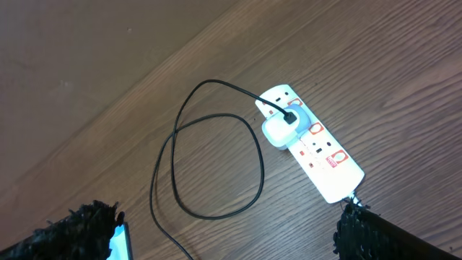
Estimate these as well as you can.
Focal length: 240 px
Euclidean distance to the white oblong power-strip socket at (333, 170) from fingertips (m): 0.279
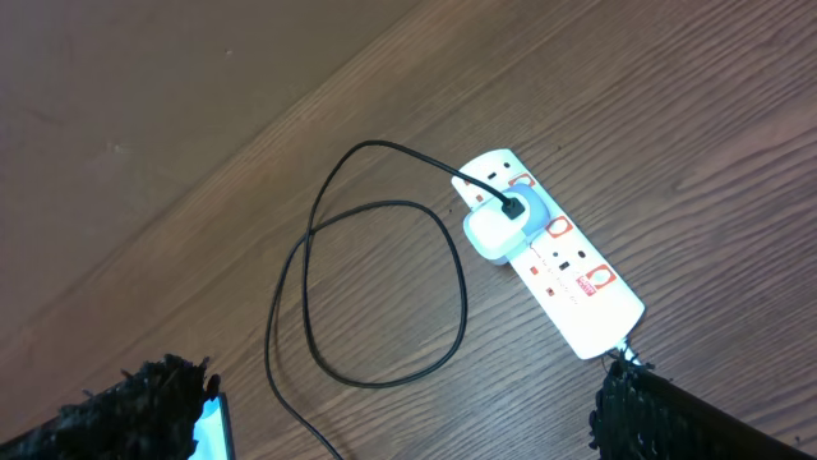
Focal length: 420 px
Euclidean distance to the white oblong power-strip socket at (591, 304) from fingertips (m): 0.279
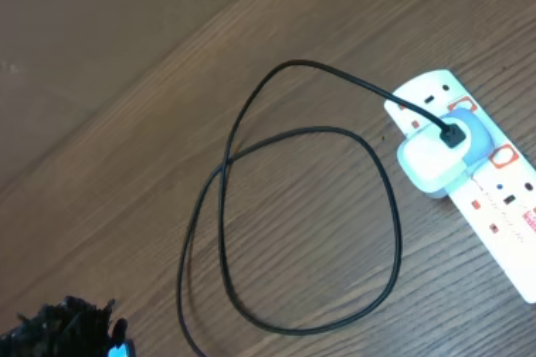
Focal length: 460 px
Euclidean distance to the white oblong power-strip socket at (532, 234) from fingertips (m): 0.279
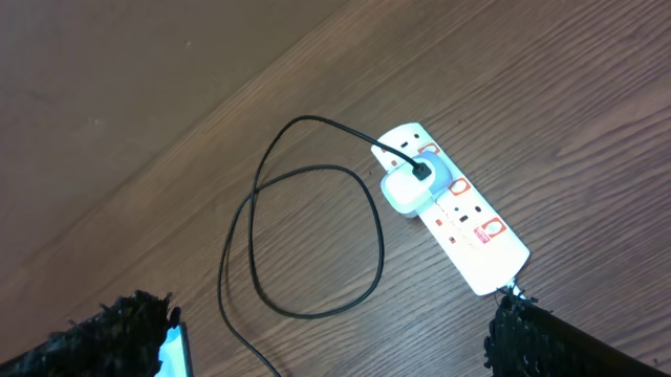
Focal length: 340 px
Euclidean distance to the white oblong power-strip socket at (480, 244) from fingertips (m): 0.279
